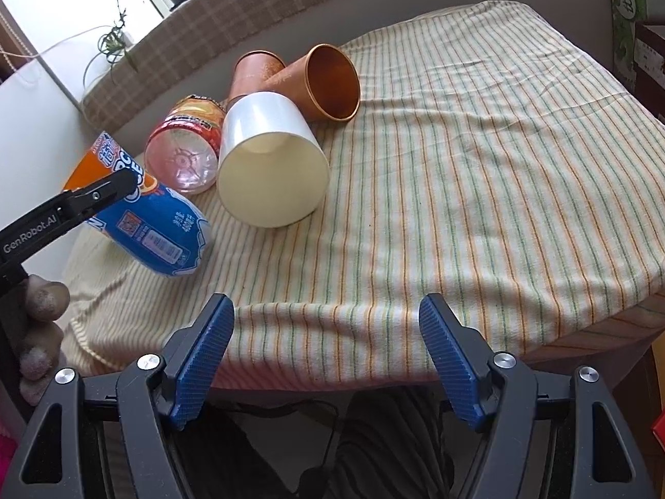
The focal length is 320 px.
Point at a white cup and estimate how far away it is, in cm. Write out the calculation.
Pixel: (274, 171)
Edge pixels: (220, 154), (329, 166)
Span in the image = √((329 - 220)² + (166 - 154)²) = 110 px
Physical span ≈ 7.0 cm
Distance = focal length · physical span / span in the image = 320 · 7.0 / 110 = 20.4 cm
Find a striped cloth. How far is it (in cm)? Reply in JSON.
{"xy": [499, 175], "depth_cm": 16.7}
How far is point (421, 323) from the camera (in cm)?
11.0
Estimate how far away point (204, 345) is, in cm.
8.5
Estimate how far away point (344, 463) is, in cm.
26.5
